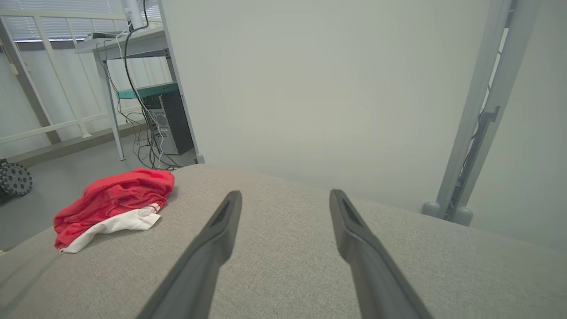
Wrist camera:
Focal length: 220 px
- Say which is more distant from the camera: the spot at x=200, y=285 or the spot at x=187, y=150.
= spot at x=187, y=150
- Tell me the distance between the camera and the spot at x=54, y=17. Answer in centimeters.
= 175
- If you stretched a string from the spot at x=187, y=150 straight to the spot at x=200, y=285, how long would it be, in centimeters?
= 198
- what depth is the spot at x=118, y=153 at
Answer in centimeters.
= 188
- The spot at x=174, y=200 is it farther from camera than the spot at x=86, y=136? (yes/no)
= no
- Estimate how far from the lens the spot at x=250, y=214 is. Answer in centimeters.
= 37
